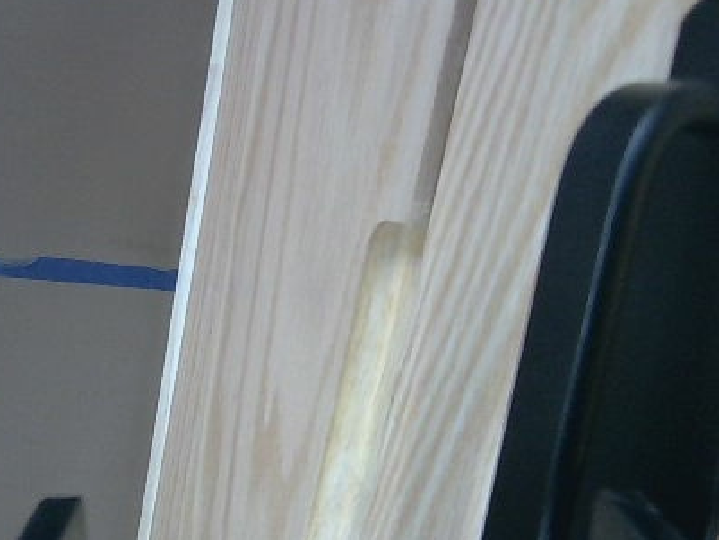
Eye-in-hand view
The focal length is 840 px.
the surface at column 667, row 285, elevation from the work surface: 247 mm
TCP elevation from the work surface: 218 mm
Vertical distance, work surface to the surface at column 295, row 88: 81 mm
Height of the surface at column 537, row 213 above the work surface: 201 mm
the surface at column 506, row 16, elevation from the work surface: 178 mm
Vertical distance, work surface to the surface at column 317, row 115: 100 mm
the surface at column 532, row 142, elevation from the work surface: 196 mm
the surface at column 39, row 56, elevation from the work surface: 0 mm
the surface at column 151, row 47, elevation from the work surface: 0 mm
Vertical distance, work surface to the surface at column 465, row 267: 184 mm
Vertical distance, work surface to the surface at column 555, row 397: 245 mm
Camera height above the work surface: 340 mm
